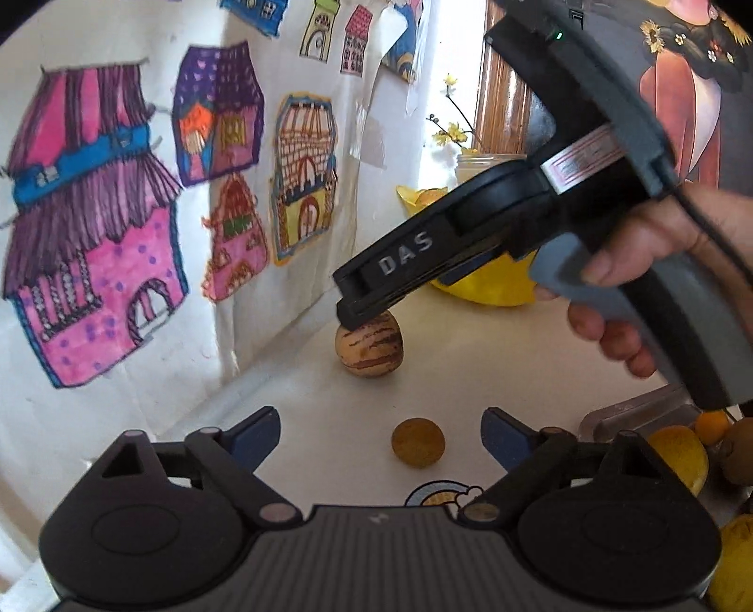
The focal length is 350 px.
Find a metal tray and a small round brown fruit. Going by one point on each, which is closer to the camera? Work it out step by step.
Metal tray: pixel (631, 414), depth ≈ 21.1 cm
Small round brown fruit: pixel (418, 443), depth ≈ 17.4 cm
Comparison: 17.4 < 21.1
Closer to the camera: small round brown fruit
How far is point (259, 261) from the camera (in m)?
0.175
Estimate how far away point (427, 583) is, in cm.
4.2
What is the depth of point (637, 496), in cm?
5.2
